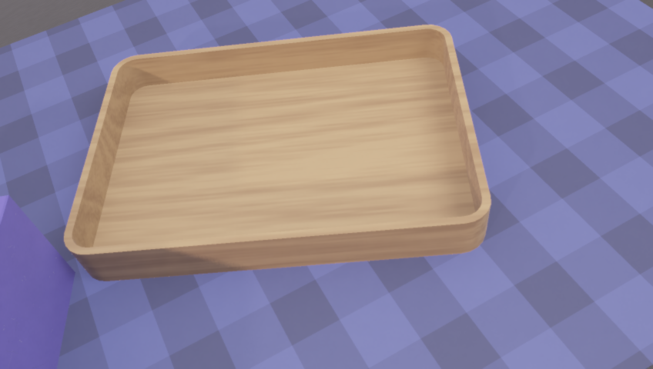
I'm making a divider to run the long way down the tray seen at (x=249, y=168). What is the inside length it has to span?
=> Approximately 15.2 centimetres
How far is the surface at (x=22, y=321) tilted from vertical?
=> Approximately 0°
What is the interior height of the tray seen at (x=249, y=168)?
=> Approximately 1.7 centimetres
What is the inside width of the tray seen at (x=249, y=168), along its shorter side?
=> Approximately 10.6 centimetres
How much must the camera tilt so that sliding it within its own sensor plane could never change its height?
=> Approximately 39°
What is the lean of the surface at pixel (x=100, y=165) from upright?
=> Approximately 0°
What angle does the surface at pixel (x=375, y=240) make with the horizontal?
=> Approximately 90°
